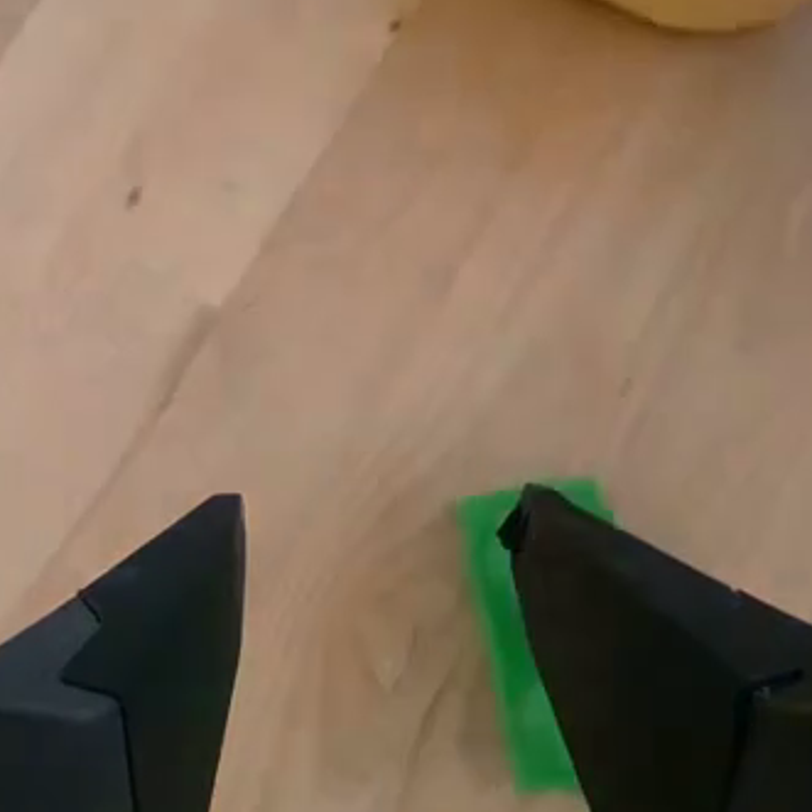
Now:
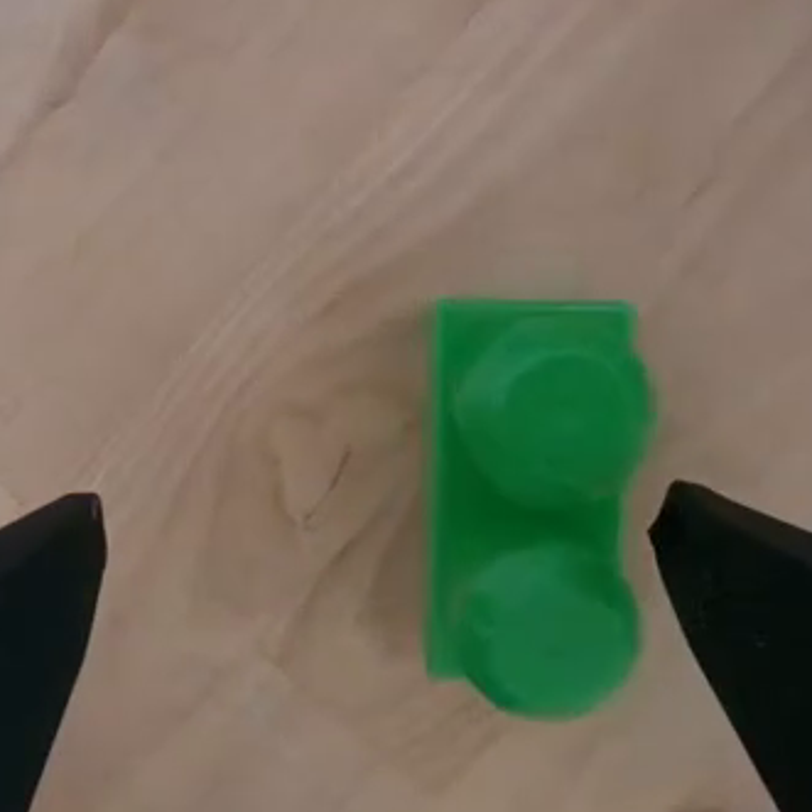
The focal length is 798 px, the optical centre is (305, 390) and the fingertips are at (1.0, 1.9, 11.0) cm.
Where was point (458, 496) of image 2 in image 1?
[508, 636]
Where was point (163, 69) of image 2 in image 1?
[236, 373]
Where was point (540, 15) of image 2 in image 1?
[488, 289]
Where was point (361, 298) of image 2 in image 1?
[405, 507]
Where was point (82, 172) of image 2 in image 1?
[188, 451]
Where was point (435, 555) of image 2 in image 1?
[503, 689]
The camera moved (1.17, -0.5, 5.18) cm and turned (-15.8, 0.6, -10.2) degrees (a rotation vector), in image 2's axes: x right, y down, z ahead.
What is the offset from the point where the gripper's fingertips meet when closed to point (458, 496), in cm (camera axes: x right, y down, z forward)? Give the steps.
Same point in image 1: (508, 636)
Lens distortion: small
With the camera's turn undone = (508, 636) rotated by (15.8, -0.6, 10.2) degrees = (464, 439)
Parallax in y = 439 - 496 = -57 px
Pixels from centre = 439 - 390 = 49 px
Depth = (focal length * move down - pixels from centre * move ahead) / parallax = (798 * (-0.5) - 49 * 5.18) / (-57) = (-399 - 253.82) / (-57) = -652.82 / (-57) = 11.5 cm
Right of the camera = (x - centre x) * depth / focal length = (458 - 305) * 11.5 / 798 = 2.2 cm
Down from the camera = (y - centre y) * depth / focal length = (496 - 390) * 11.5 / 798 = 1.5 cm
Offset = (right, down, depth) - fingertips = (2.2, 1.5, 11.5) - (1.0, 1.9, 11.0) = (1.2, -0.4, 0.5) cm
Would the fingertips close on that exact spot? maybe
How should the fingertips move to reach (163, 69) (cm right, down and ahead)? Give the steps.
Same point in image 1: (236, 373)
Lens distortion: small
With the camera's turn undone = (236, 373) rotated by (15.8, -0.6, 10.2) degrees = (249, 133)
Parallax in x = 249 - 163 = 86 px
Pixels from centre = 249 - 305 = -56 px
Depth = (focal length * move right - pixels from centre * move ahead) / parallax = (798 * 1.17 - (-56) * 5.18) / 86 = (933.66 - (-290.08)) / 86 = 1223.74 / 86 = 14.2 cm
Right of the camera = (x - centre x) * depth / focal length = (163 - 305) * 14.2 / 798 = -2.5 cm
Down from the camera = (y - centre y) * depth / focal length = (69 - 390) * 14.2 / 798 = -5.7 cm
Offset = (right, down, depth) - fingertips = (-2.5, -5.7, 14.2) - (1.0, 1.9, 11.0) = (-3.5, -7.6, 3.2) cm
Would the fingertips close on that exact spot? no
